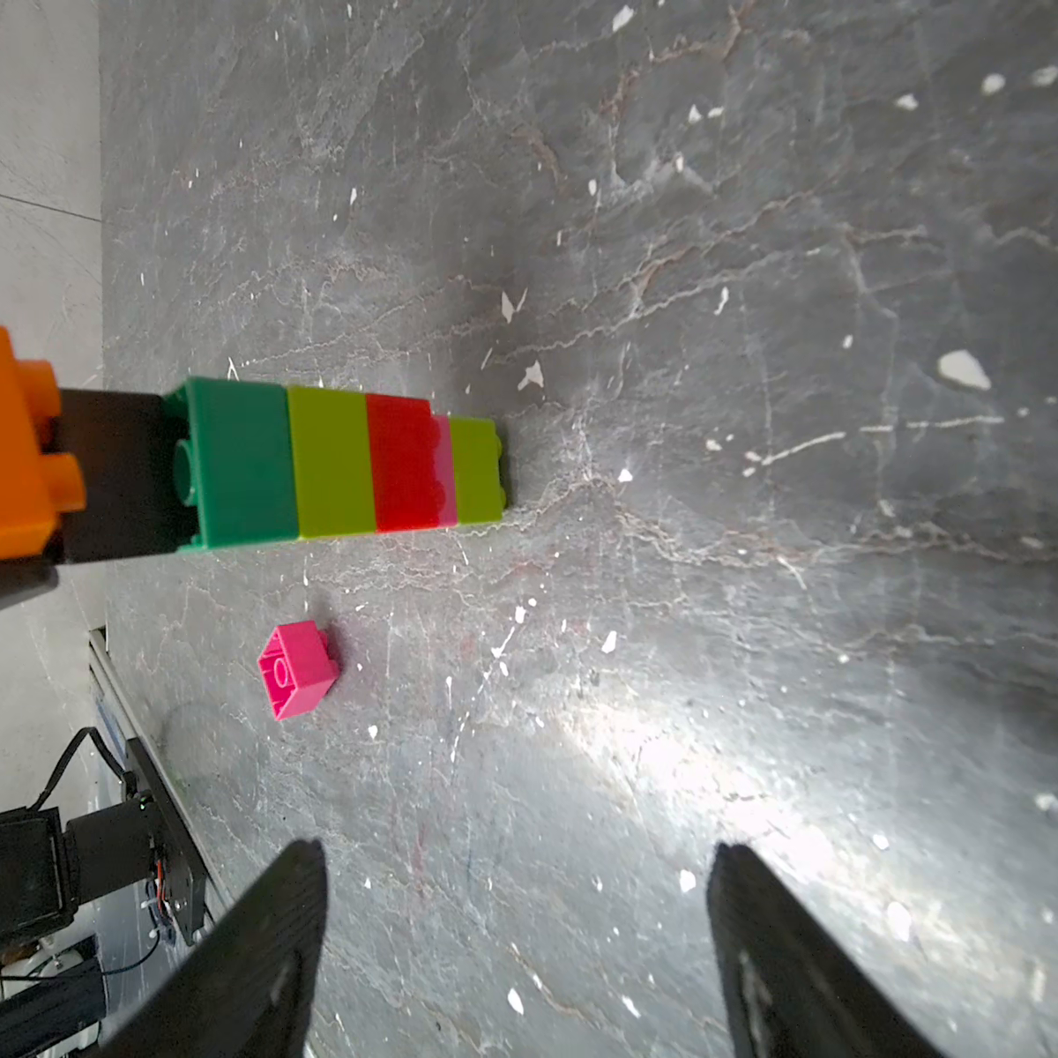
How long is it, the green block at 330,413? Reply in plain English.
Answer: Judging from the image, the green block at 330,413 is about 3.2 cm long.
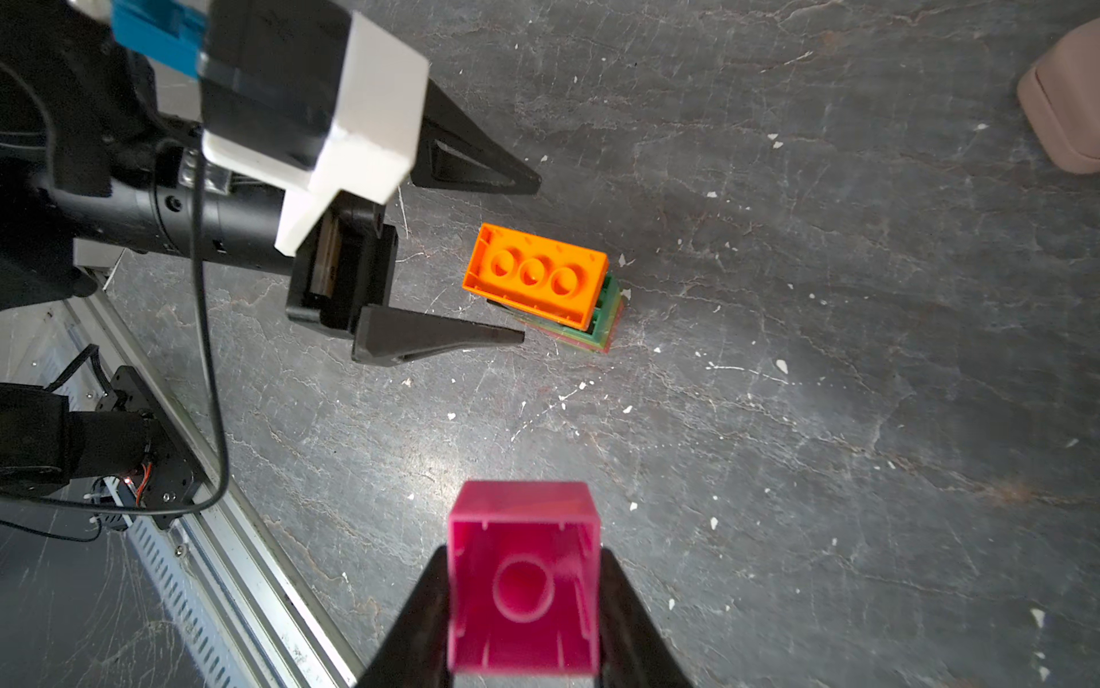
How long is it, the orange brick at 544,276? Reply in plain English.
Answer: Judging from the image, the orange brick at 544,276 is about 6.4 cm long.
